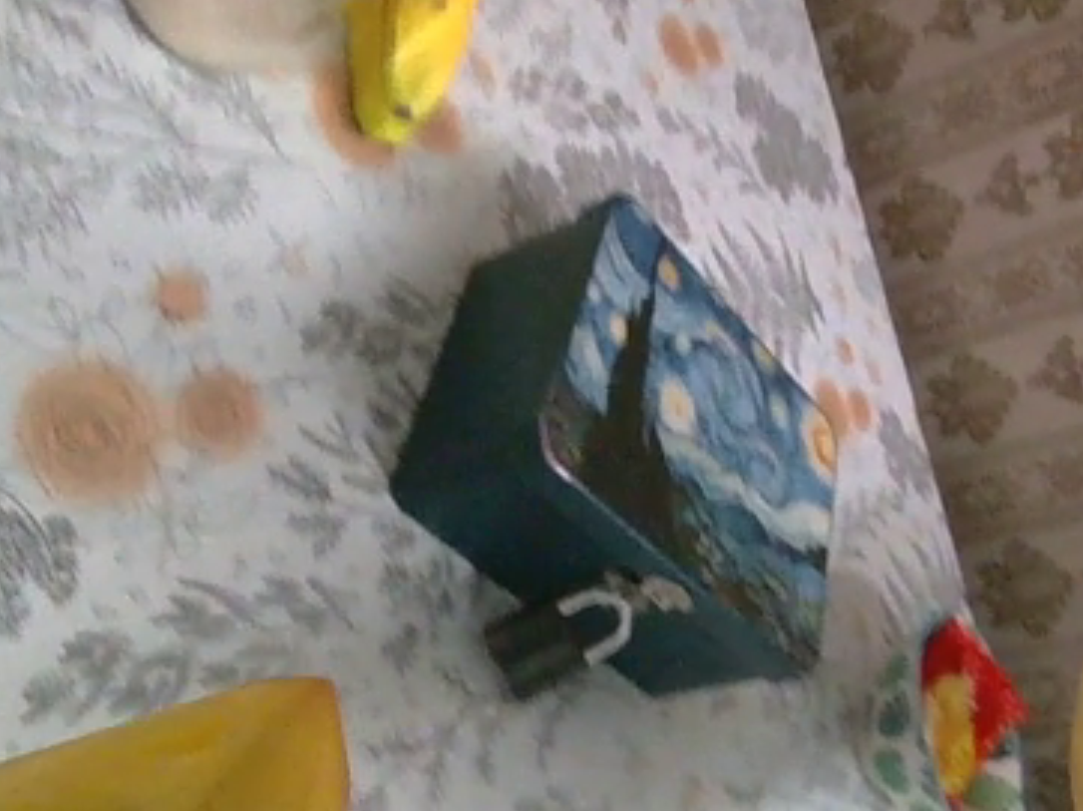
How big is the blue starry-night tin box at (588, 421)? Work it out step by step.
Physical size ≈ 19.1 cm
Opposite edges: (491, 260), (743, 677)
Size in pixels = √((743 - 491)² + (677 - 260)²) = 487 px
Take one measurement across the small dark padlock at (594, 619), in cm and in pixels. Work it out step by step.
Physical size ≈ 6.9 cm
Opposite edges: (496, 666), (672, 582)
Size in pixels = √((672 - 496)² + (666 - 582)²) = 195 px
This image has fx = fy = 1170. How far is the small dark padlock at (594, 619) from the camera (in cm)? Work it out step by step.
Distance = focal length · physical size / size in pixels = 1170 · 6.9 / 195 = 41.4 cm
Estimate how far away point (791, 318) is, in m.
0.708
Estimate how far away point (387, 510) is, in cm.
40.6
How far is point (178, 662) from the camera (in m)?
0.326
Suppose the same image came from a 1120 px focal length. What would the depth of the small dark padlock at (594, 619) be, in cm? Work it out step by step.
Distance = focal length · physical size / size in pixels = 1120 · 6.9 / 195 = 39.6 cm
